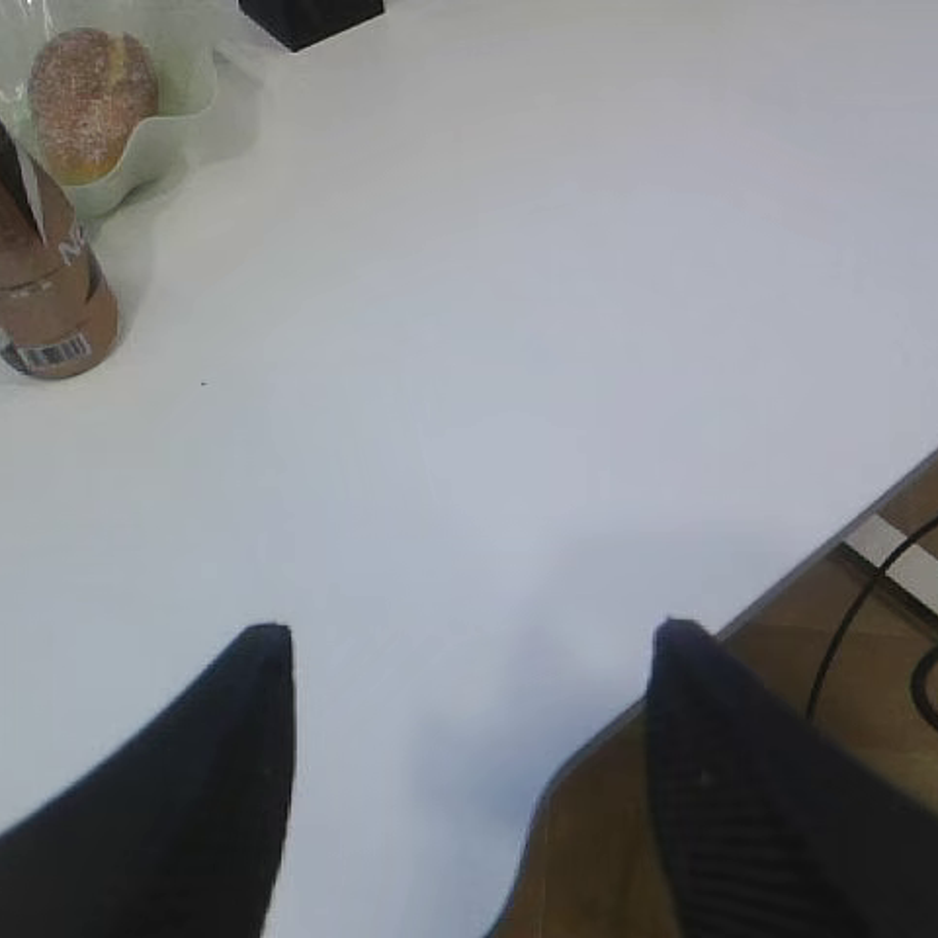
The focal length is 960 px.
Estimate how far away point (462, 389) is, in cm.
43.1
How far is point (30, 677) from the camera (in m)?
0.361
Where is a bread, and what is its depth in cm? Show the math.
Location: (92, 79)
Opposite edges: (34, 115), (157, 90)
Span in the image = √((157 - 34)² + (115 - 90)²) = 126 px
True span ≈ 6.4 cm
Depth = focal length · true span / span in the image = 960 · 6.4 / 126 = 48.8 cm
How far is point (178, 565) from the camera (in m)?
0.386
